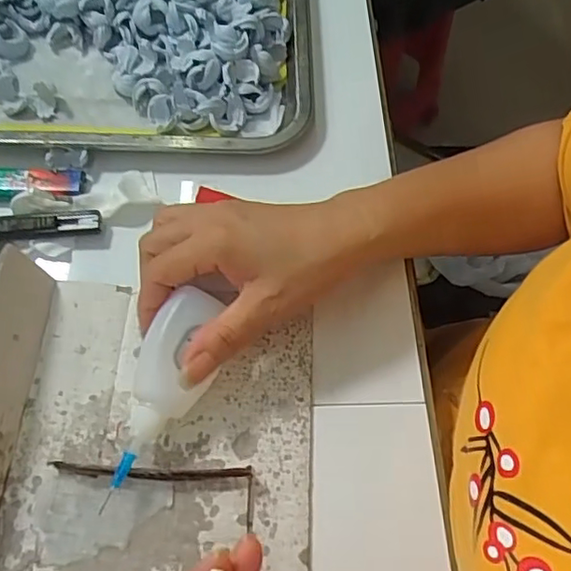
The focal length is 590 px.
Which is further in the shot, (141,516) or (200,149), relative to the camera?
(200,149)

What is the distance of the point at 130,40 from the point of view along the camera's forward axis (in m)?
0.428

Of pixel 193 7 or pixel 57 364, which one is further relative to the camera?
pixel 193 7

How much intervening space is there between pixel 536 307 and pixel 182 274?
0.173 meters

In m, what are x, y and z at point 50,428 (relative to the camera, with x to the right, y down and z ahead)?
(-0.125, 0.076, 0.319)

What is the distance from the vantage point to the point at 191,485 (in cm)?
30.6

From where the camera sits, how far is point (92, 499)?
0.302 metres

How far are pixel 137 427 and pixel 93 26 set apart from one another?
0.300 m

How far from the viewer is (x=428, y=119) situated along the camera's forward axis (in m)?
1.583

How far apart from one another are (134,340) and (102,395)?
1.39 inches

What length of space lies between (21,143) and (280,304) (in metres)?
0.216

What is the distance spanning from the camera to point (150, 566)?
291 mm

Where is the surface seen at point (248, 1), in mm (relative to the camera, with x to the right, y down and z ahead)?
(-27, -208, 422)

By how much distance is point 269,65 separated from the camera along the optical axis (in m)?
0.419

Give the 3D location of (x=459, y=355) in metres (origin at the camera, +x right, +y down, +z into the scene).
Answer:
(0.124, 0.050, 0.419)

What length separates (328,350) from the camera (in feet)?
1.140

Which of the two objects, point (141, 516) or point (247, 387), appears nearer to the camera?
point (141, 516)

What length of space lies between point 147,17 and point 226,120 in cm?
9.9

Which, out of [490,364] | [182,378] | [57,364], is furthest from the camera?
[57,364]

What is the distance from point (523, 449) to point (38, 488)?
0.234m

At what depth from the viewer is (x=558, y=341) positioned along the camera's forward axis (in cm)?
21.8

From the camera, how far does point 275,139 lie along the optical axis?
397 mm

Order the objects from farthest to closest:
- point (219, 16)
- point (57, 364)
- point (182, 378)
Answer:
point (219, 16), point (57, 364), point (182, 378)
